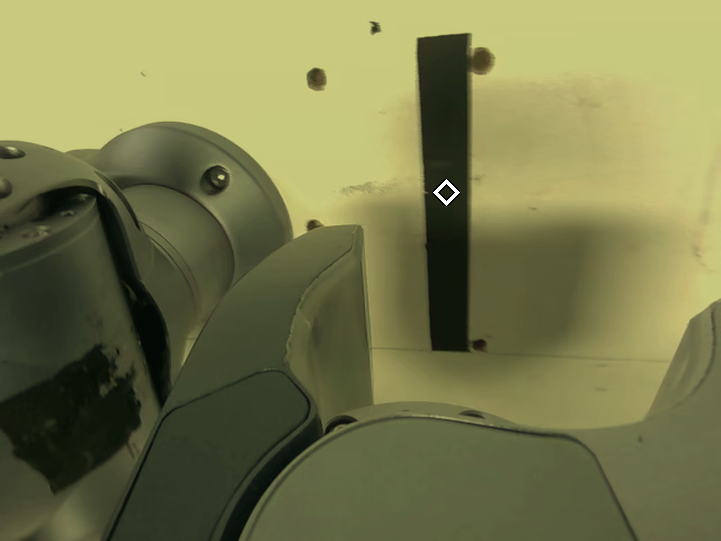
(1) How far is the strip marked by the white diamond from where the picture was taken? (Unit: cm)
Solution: around 19.1 cm
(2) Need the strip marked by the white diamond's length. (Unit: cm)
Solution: around 14.8 cm
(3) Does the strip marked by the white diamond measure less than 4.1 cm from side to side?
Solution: yes
